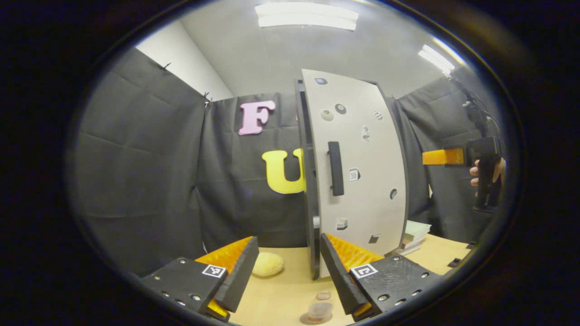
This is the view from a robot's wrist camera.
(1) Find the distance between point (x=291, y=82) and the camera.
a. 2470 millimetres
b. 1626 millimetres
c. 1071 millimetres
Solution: a.
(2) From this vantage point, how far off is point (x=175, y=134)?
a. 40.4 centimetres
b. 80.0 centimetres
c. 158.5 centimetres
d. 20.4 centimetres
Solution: b.
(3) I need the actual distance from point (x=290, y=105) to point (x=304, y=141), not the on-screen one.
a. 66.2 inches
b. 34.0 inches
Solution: b.
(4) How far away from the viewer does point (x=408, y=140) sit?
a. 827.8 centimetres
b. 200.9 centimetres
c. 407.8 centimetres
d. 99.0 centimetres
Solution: d.
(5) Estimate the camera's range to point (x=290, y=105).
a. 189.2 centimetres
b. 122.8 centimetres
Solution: b.
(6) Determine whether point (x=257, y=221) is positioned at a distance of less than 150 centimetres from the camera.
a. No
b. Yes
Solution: b.
